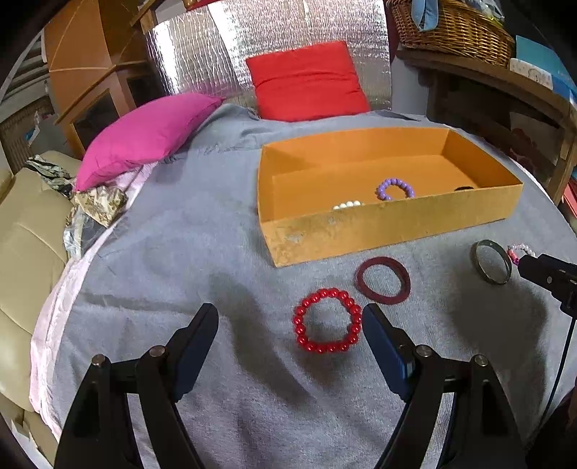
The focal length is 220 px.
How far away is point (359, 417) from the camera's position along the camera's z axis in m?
0.124

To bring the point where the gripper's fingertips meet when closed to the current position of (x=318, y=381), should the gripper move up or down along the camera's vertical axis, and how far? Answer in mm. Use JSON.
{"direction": "down", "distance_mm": 71}

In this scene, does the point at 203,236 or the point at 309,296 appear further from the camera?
the point at 203,236

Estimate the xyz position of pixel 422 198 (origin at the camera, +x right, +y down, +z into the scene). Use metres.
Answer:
(0.126, -0.046, 0.177)

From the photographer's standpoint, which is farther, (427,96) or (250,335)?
(427,96)

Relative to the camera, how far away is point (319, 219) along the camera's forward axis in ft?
0.622

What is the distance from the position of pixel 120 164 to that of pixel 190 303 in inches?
15.34

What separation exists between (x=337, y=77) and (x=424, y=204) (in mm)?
721

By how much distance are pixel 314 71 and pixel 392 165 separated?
583mm

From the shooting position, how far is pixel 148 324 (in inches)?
8.25

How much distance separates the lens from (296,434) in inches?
4.90

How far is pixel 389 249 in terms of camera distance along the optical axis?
21.9 cm

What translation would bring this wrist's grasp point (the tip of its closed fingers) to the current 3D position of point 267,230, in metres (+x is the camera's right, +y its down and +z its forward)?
(-0.018, -0.050, 0.063)

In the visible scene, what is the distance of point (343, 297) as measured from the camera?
0.194 m

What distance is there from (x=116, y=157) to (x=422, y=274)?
583 millimetres

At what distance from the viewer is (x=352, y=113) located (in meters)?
0.634

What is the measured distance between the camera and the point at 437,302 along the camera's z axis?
169 mm

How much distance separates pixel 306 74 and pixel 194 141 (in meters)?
0.494

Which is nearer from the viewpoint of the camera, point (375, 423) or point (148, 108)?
point (375, 423)

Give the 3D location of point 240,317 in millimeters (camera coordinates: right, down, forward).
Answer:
(-46, 67, 204)

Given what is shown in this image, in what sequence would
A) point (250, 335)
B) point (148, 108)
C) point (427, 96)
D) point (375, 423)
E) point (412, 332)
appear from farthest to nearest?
point (427, 96), point (148, 108), point (250, 335), point (412, 332), point (375, 423)

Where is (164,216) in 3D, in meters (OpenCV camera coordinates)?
(-0.224, -0.057, 0.356)

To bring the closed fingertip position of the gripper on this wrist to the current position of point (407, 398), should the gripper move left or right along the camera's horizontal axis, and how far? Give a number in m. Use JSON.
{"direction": "right", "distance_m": 0.043}

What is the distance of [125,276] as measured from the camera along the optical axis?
0.271 m

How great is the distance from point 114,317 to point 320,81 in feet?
2.845

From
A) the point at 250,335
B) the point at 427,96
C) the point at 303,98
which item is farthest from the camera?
the point at 427,96

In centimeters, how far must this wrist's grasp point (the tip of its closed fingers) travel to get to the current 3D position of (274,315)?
7.6
